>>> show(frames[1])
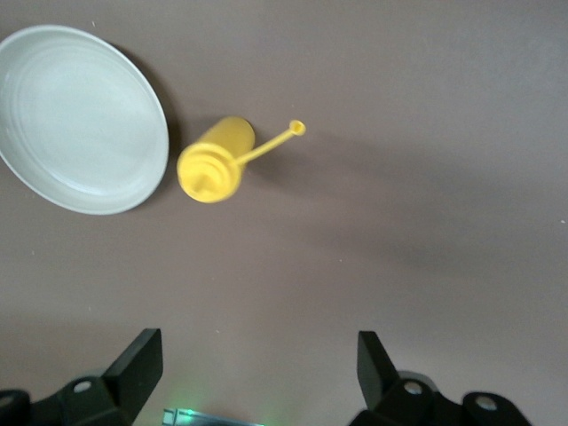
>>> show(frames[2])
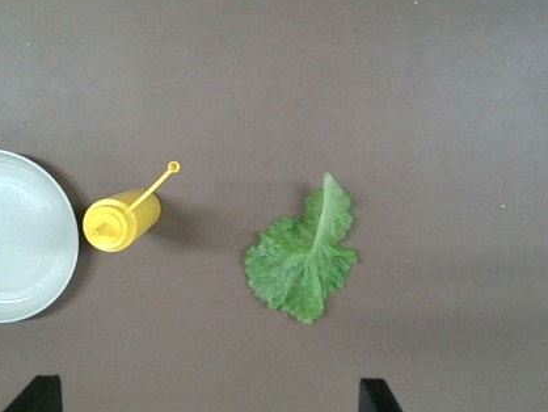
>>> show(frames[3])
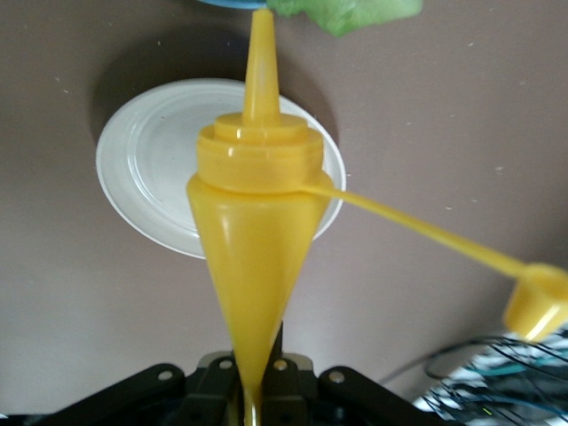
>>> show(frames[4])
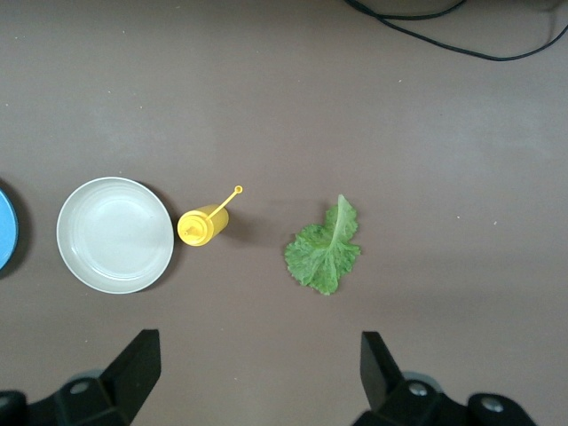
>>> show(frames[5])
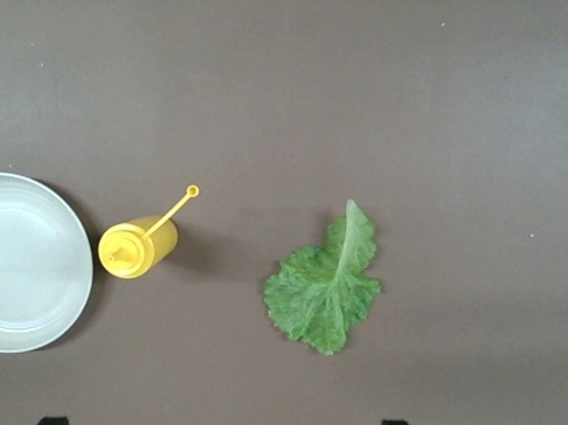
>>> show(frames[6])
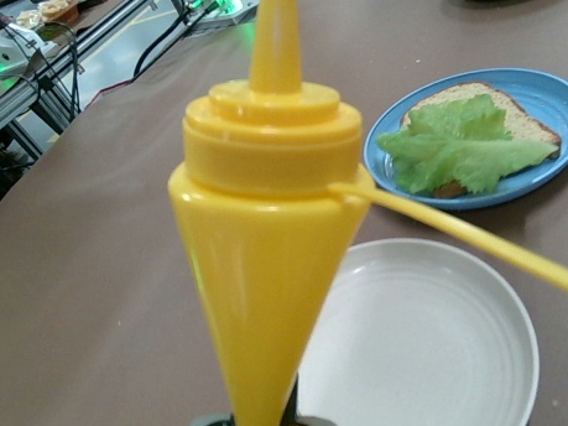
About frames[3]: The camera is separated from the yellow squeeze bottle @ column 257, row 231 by 0.106 metres.
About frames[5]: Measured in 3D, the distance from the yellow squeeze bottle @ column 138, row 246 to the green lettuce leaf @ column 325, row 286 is 0.222 metres.
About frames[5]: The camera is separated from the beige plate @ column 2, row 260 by 0.575 metres.
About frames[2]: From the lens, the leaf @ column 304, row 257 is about 0.571 metres away.
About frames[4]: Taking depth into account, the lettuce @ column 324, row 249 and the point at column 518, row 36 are 0.469 metres apart.
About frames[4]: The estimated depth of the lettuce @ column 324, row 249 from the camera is 0.572 metres.
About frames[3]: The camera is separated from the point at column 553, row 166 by 0.323 metres.
